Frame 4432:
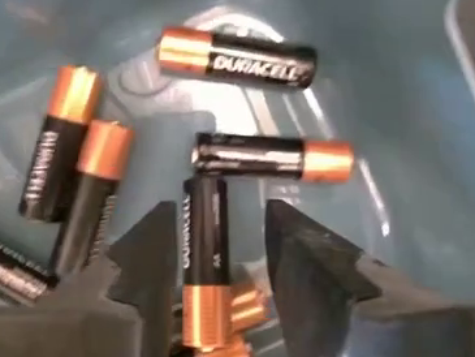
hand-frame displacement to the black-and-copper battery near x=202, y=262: left by 0.3cm; down by 1.7cm; forward by 0.6cm
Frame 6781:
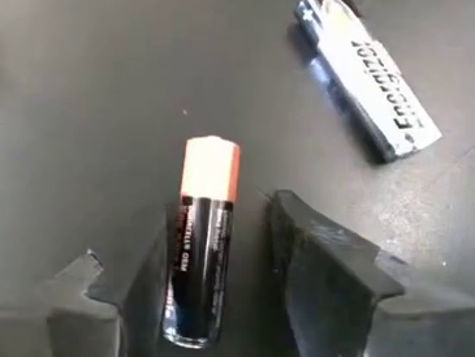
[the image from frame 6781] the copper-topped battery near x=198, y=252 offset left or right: left by 0.6cm
